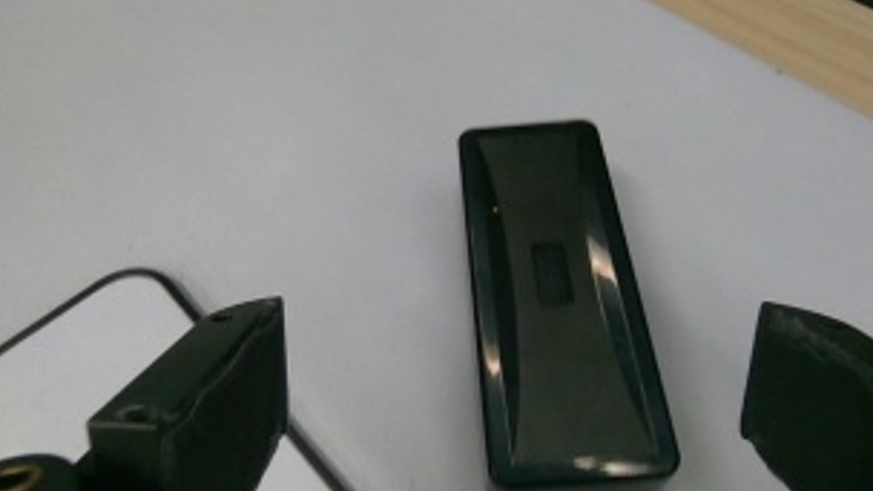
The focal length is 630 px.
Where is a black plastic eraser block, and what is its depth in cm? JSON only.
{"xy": [578, 429], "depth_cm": 16.5}
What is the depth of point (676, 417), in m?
0.191
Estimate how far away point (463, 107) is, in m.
0.265
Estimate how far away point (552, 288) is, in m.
0.186
